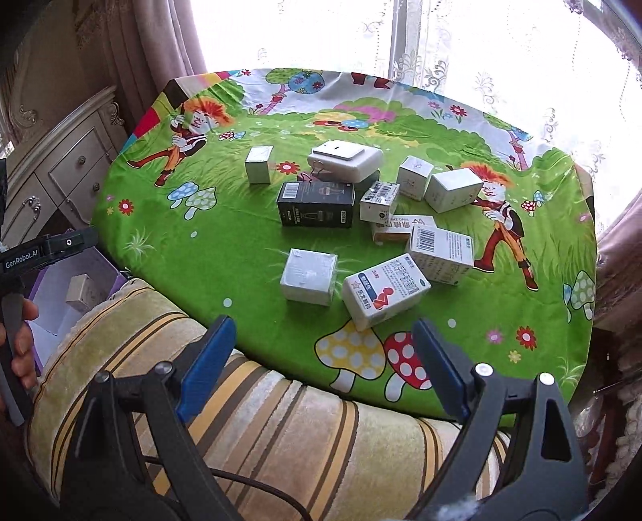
* **larger camera distance the spot at pixel column 324, row 90 or the spot at pixel column 189, row 316:** The spot at pixel column 324, row 90.
* **distance from camera to the tabletop near column 241, row 249:** 27.3 centimetres.
* **the spot at pixel column 266, row 167 depth (from camera):** 31.8 centimetres.
* **the spot at pixel column 185, row 93 vs the spot at pixel column 521, row 324 depth delta:** 20.7 centimetres.
* **the spot at pixel column 334, row 210 depth (from camera):** 26.5 centimetres.
* **the spot at pixel column 176, row 146 observed depth:** 41.0 centimetres.
